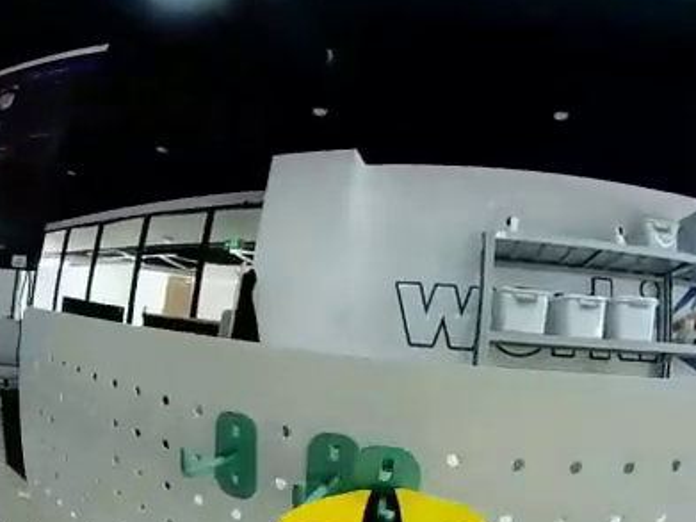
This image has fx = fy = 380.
Query: How far from the camera would you say the spot at pixel 627,209 is? Use a full sentence.
Result: The spot at pixel 627,209 is at a depth of 90.1 in.
Query: How far from the camera would you say the spot at pixel 581,505 is? Use a full sentence.
Result: The spot at pixel 581,505 is at a depth of 4.2 in.
Query: How far from the camera would you say the spot at pixel 98,490 is? Use a full sentence.
Result: The spot at pixel 98,490 is at a depth of 7.4 in.
Query: How far from the camera would you say the spot at pixel 529,519 is? Use a full sentence.
Result: The spot at pixel 529,519 is at a depth of 4.4 in.
Query: How far from the camera would you say the spot at pixel 364,378 is? Use a full sentence.
Result: The spot at pixel 364,378 is at a depth of 5.9 in.
